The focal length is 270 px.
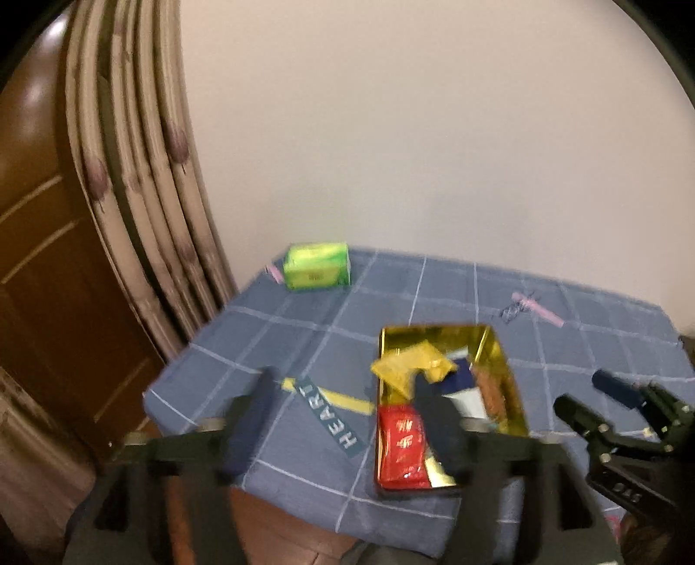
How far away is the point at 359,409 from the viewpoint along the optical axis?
1.085 ft

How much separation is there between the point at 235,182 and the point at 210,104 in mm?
288

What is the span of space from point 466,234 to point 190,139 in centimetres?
89.8

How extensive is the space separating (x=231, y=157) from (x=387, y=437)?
0.818 m

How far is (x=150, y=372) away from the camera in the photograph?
0.783 metres

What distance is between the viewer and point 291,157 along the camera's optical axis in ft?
2.038

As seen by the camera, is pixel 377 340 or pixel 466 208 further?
pixel 466 208

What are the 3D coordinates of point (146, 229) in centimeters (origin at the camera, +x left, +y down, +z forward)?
(59.2, -21.3, 62.5)

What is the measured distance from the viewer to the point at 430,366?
30.0 centimetres

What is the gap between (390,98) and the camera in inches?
17.65

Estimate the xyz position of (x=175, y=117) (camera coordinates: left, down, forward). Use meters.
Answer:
(0.539, -0.589, 0.584)

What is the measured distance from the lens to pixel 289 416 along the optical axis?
32.8 cm

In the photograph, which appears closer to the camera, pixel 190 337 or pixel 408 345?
pixel 408 345

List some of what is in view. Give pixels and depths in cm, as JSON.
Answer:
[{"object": "red packet", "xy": [401, 443], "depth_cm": 26.0}]

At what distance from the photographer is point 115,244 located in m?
0.548

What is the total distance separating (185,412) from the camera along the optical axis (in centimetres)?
33.3

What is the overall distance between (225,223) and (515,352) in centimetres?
92.0

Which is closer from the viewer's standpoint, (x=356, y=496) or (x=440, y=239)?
(x=356, y=496)
